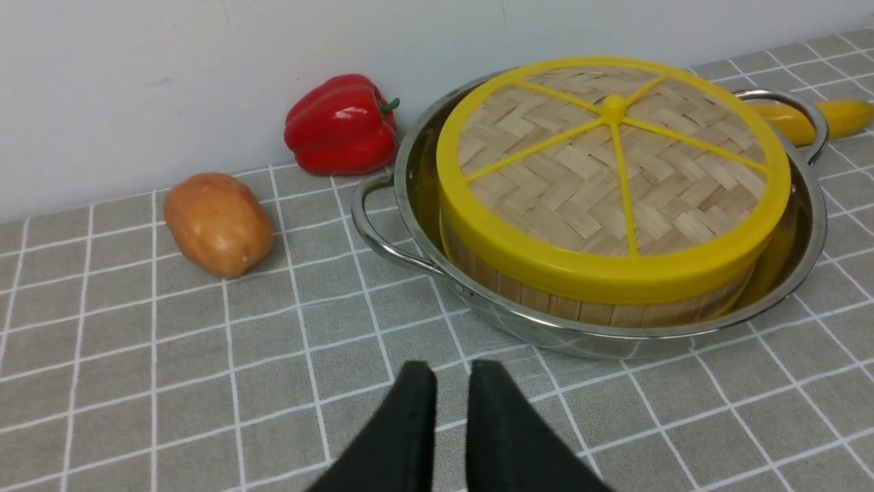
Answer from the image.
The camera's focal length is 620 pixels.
Input: what is distance of the lid to the camera
[cm]
Output: about 36.4 cm
Input: Verify: width of the lid > 40 cm?
Output: no
